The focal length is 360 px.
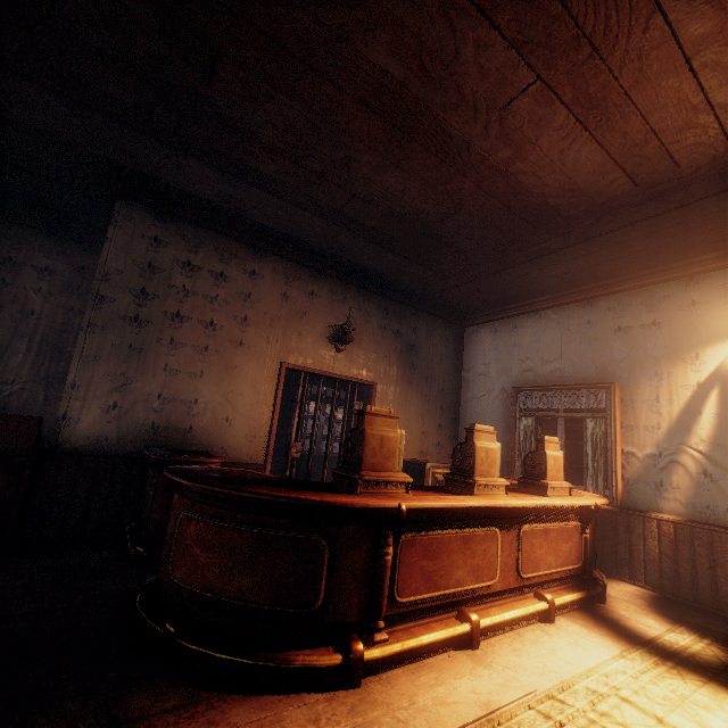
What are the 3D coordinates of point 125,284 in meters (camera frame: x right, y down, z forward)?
(-2.71, -0.90, 4.14)

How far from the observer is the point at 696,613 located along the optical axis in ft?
12.1

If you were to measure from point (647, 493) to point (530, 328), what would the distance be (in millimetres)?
2866

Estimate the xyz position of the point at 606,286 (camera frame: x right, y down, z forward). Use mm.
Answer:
(3505, -1125, 5254)

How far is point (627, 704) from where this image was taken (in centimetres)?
208

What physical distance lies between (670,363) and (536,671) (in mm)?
3970

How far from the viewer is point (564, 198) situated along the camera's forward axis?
12.1ft

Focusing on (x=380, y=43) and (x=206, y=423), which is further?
(x=206, y=423)

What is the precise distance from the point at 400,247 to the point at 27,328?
17.5ft

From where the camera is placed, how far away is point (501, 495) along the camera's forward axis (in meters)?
3.24

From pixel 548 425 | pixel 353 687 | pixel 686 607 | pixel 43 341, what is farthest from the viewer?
pixel 548 425

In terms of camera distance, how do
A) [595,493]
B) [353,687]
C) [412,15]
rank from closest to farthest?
1. [353,687]
2. [412,15]
3. [595,493]

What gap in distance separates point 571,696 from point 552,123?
3.93m

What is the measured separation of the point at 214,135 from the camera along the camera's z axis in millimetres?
3404

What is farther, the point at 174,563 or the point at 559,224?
the point at 559,224

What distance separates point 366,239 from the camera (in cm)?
489

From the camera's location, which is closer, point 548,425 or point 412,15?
point 412,15

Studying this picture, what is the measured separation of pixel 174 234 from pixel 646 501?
6.63m

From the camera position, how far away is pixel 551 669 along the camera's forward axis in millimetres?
2416

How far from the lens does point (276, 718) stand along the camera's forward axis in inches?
68.9

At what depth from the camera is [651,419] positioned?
14.9ft

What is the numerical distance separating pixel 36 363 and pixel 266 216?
389 cm

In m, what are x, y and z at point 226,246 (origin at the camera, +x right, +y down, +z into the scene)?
(-1.82, -1.56, 4.83)
